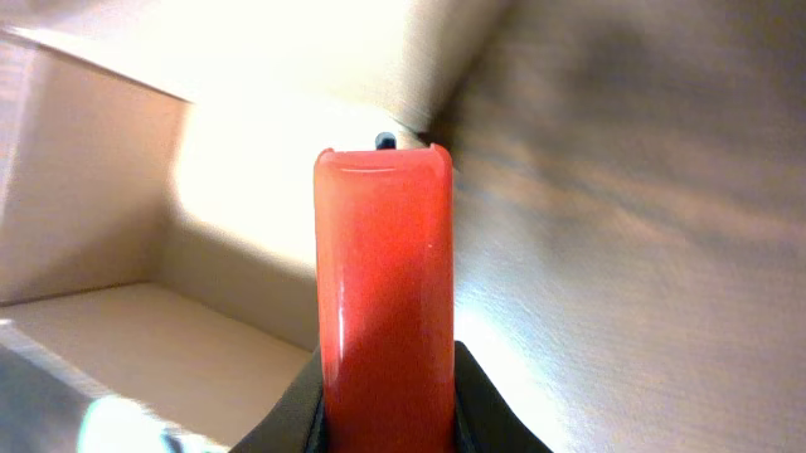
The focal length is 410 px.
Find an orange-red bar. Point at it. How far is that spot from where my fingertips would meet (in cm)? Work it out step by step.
Where the fingertips would meet: at (398, 374), depth ≈ 9.5 cm
Orange-red bar: at (384, 234), depth ≈ 6.2 cm
Ahead = object depth − fingertip depth = 6.2 − 9.5 = -3.3 cm
Right of the fingertips ≈ -0.2 cm
Down from the fingertips ≈ -3.3 cm
Straight-line distance = √(ahead² + right² + down²) = √((-3.3)² + (-0.2)² + (-3.3)²) = 4.7 cm
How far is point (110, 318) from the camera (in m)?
0.232
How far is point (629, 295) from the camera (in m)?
0.205
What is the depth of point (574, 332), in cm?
21.3
